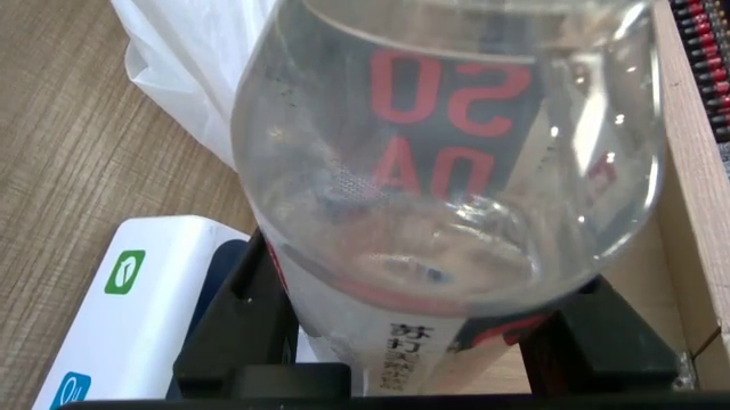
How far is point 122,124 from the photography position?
16.6 cm

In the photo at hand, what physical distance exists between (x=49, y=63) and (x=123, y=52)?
30 mm

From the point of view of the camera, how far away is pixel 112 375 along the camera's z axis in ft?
0.40

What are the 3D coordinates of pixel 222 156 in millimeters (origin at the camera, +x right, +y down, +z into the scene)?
(-76, -25, 204)

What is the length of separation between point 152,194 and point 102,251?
3.3cm

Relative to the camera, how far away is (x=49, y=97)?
0.468 feet

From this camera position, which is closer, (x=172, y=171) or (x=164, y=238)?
(x=164, y=238)

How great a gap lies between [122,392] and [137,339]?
0.054 feet

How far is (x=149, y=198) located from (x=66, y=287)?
0.160 feet

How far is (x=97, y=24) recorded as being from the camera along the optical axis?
15.9 cm

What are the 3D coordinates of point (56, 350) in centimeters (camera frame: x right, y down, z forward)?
(-11.7, 5.7, 14.1)

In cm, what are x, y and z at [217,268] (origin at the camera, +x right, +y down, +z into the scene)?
(-5.8, 2.6, 14.7)

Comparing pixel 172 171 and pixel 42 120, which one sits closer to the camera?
pixel 42 120

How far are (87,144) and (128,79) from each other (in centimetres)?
3.6

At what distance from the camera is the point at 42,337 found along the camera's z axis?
0.14 metres

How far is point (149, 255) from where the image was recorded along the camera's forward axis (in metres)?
0.14

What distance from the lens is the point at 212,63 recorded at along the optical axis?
0.17 meters

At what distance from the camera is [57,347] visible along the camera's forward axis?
142mm

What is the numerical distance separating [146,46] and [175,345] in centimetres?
12.7

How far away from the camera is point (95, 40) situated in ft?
0.52
